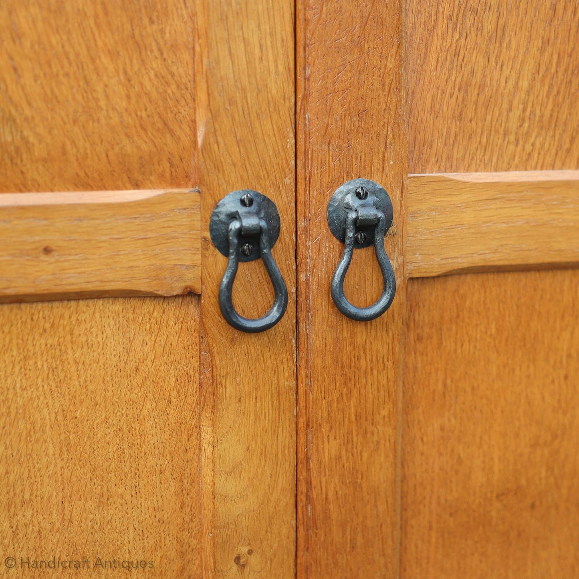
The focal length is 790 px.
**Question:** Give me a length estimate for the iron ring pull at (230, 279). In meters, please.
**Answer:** 0.06 m

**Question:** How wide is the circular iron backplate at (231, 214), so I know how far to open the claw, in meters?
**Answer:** 0.04 m

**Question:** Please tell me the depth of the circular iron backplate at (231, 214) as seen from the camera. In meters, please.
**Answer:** 0.42 m

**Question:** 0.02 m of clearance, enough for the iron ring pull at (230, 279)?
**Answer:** no

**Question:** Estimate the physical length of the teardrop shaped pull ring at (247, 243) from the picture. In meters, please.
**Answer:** 0.08 m

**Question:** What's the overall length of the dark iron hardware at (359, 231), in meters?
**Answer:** 0.08 m

